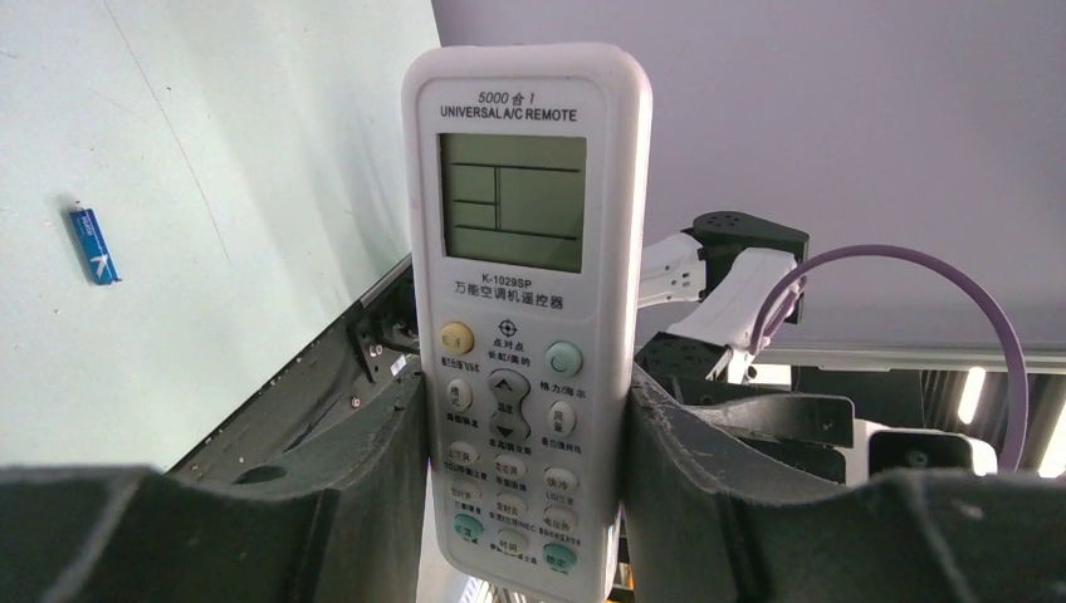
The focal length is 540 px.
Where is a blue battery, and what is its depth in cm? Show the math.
Pixel: (87, 226)
Opposite edges: (78, 208), (108, 284)
Size in pixels = √((108 − 78)² + (284 − 208)²) = 82 px
Actual size ≈ 4.3 cm
Distance from the camera = focal length × actual size ÷ size in pixels = 540 × 4.3 ÷ 82 = 28.3 cm
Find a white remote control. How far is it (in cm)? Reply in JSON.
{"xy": [527, 116], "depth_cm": 9.8}
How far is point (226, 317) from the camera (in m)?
0.388
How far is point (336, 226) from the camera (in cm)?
50.2
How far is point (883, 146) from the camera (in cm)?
67.3
